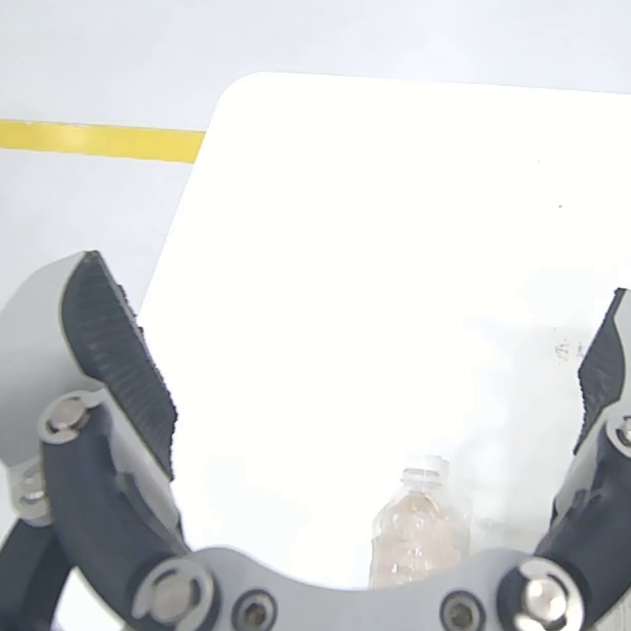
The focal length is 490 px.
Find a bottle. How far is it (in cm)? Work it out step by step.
Location: (419, 534)
Edges: (374, 519), (469, 525)
Apparent size = √((469 − 374)² + (525 − 519)²) = 95 px
True size ≈ 7.5 cm
Depth = focal length × true size ÷ apparent size = 490 × 7.5 ÷ 95 = 38.7 cm
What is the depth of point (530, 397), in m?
0.410
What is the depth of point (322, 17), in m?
1.419
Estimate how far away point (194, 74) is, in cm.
141.1
